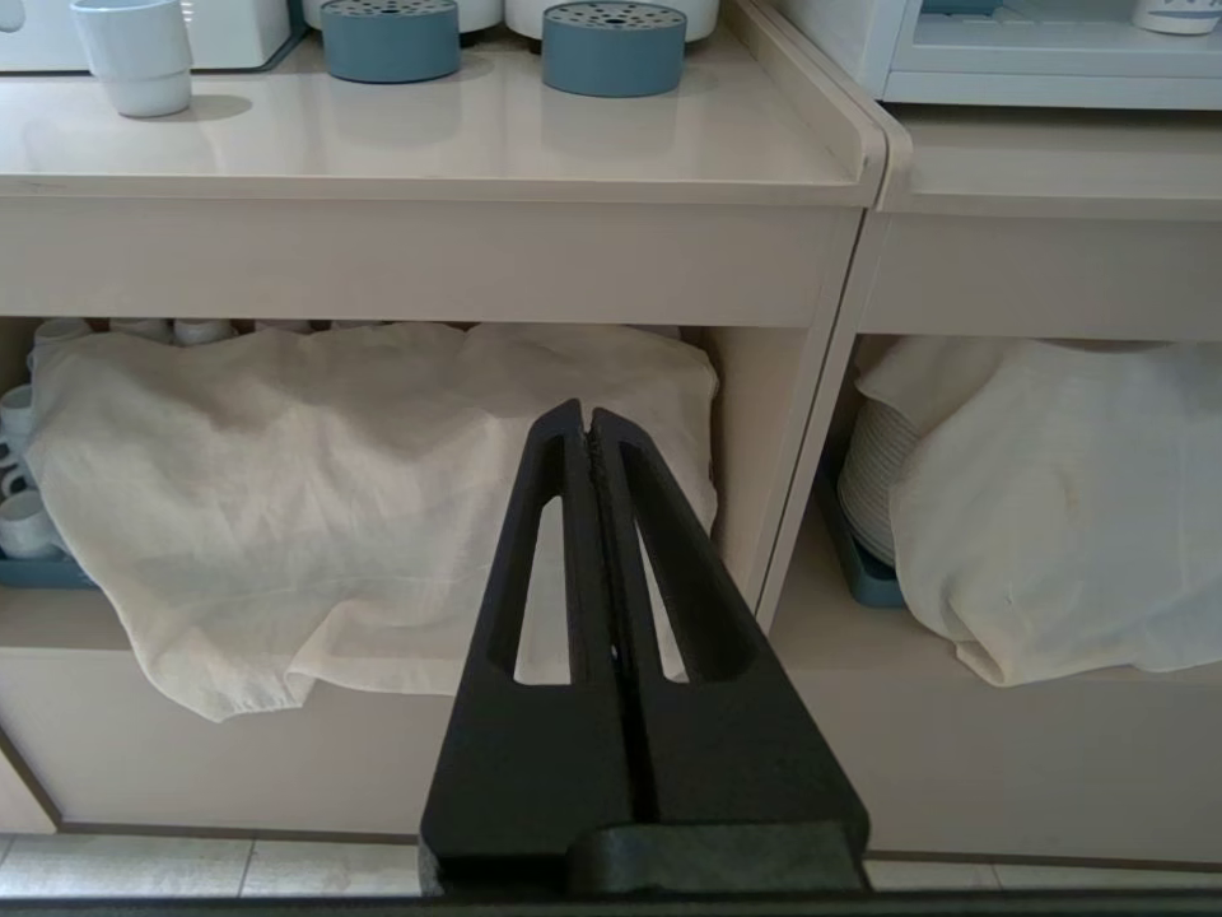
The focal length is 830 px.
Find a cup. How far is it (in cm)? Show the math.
Pixel: (138, 46)
Opposite edges: (87, 58), (191, 58)
Size in pixels = 191 - 87 = 104 px
Physical size ≈ 7.2 cm
Depth = focal length · physical size / size in pixels = 830 · 7.2 / 104 = 57.5 cm
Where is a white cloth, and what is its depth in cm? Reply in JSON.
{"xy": [274, 469], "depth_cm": 82.9}
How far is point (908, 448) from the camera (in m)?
0.827
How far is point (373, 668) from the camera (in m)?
0.847
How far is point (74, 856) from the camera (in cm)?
109.0
